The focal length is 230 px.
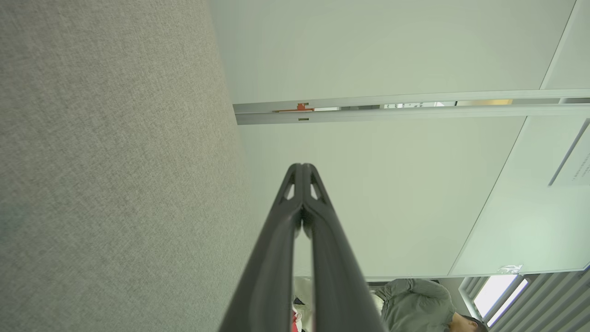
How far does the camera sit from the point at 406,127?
760 millimetres

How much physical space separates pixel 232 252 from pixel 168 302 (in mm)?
151

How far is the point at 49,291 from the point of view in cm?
12.1

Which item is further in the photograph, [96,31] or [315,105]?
[315,105]

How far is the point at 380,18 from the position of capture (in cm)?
59.0

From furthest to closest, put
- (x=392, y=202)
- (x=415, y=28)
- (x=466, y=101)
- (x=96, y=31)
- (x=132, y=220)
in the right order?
(x=392, y=202), (x=466, y=101), (x=415, y=28), (x=132, y=220), (x=96, y=31)

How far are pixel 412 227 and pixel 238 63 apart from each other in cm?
97.5

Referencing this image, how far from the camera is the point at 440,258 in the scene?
3.600ft

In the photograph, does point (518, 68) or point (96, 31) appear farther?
point (518, 68)

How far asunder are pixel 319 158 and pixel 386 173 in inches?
10.60

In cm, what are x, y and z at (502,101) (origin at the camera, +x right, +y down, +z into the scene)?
(65.5, -18.1, 68.6)

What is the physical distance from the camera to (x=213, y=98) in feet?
1.086

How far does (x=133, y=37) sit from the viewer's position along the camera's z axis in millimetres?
184

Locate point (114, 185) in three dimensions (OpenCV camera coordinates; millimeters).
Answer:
(-133, 20, 163)

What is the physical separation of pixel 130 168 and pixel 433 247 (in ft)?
4.147

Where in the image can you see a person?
[415, 299]

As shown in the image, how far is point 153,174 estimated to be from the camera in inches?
7.94

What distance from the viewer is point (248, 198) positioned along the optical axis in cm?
47.1
